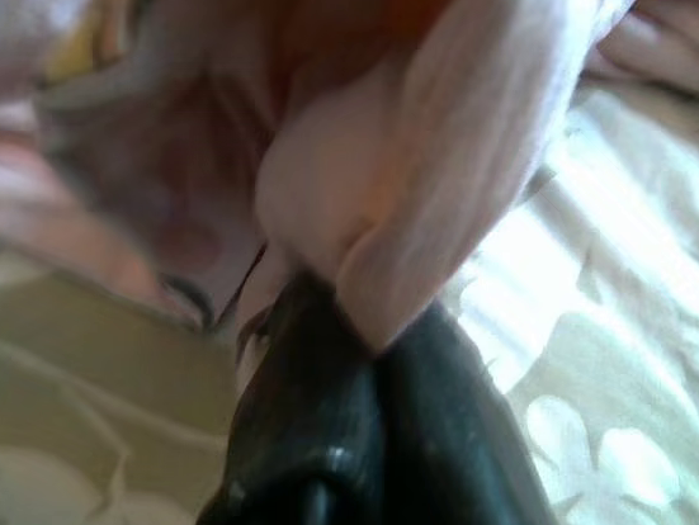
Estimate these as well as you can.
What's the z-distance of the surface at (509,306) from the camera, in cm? 16.0
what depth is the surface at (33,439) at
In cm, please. 13.3
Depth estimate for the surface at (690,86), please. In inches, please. 8.8
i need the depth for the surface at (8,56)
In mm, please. 137
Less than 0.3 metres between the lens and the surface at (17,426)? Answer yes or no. yes
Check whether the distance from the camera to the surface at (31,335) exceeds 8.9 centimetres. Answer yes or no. yes
